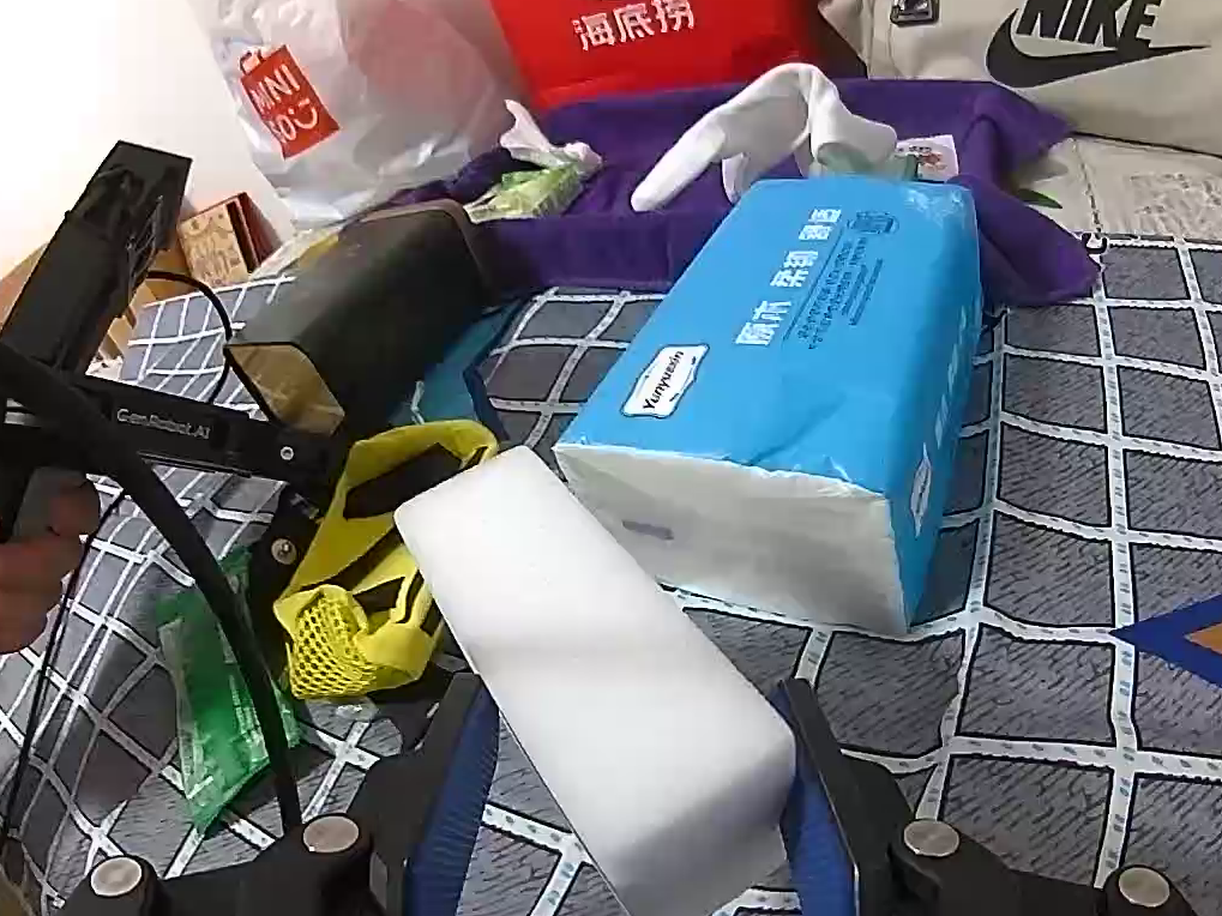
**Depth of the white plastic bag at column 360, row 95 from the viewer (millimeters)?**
478

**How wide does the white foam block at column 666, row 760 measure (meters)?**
0.033

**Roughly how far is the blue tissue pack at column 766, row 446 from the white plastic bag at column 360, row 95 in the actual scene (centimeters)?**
50.0

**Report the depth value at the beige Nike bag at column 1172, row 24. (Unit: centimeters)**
26.9

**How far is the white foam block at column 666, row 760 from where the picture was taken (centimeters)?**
9.9

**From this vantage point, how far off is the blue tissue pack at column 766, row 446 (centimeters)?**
16.2

